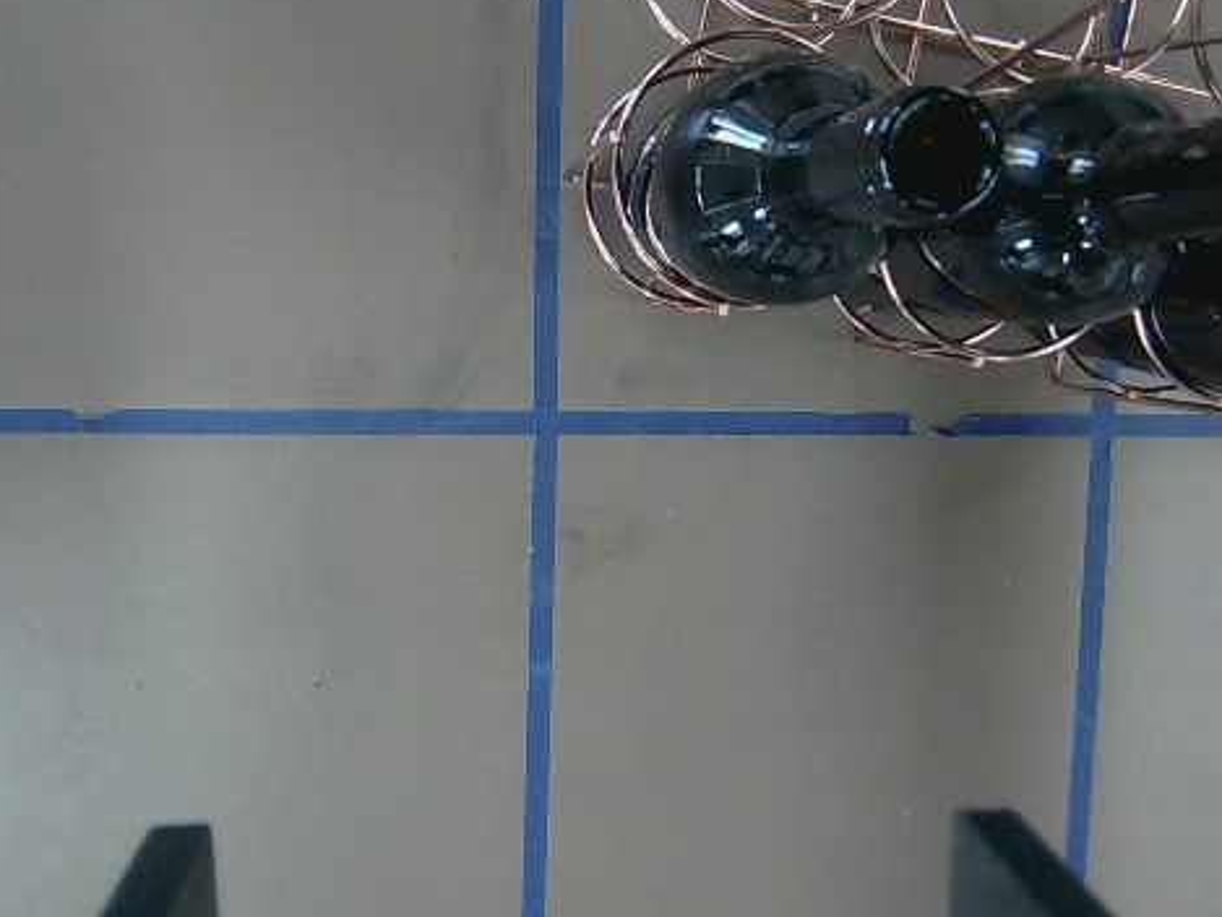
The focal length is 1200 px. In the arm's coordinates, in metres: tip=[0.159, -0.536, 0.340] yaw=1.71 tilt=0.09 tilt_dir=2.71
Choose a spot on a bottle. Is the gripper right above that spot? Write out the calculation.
Bottle: at (777, 175)
Going straight down, the gripper lands at: (479, 525)
Gap right in the image ~ 0.072 m
Gap up in the image ~ 0.112 m
Image right, in the arm's axes = (cos(yaw), sin(yaw)) = (cos(1.71), sin(1.71)) = (-0.139, 0.990)
Image up, in the arm's axes = (-sin(yaw), cos(yaw)) = (-0.990, -0.139)
Move = gap right * image right + gap up * image up = 0.072 * (-0.139, 0.990) + 0.112 * (-0.990, -0.139) = (-0.121, 0.056) m
Target = tip + move = (0.159, -0.536) + (-0.121, 0.056) = (0.038, -0.480) m
Length of the move = sqrt((-0.121)**2 + 0.056**2) = 0.133 m
Lined up (within 0.02 m)? 0.133 >= 0.02, so no
